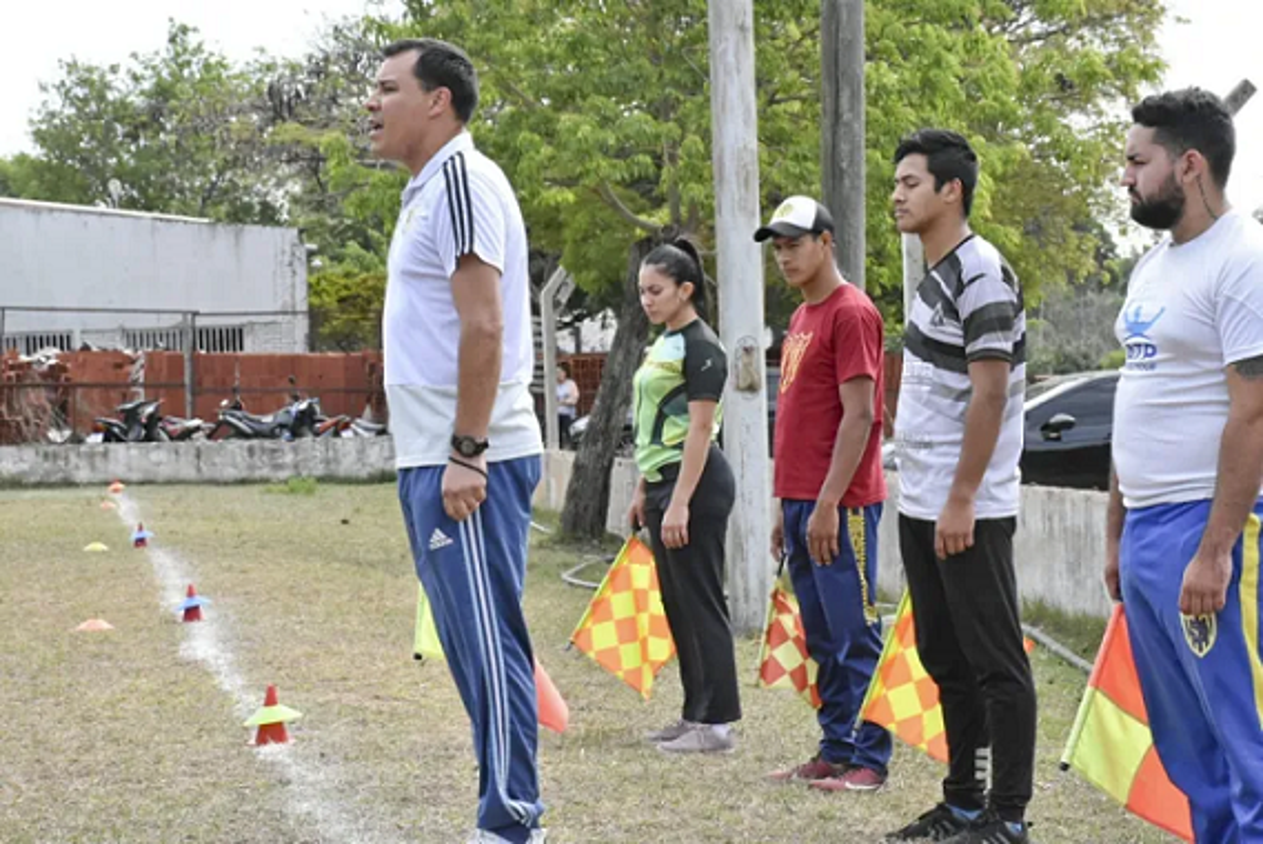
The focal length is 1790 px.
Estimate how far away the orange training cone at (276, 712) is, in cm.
669.9
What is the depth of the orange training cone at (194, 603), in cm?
1018.8
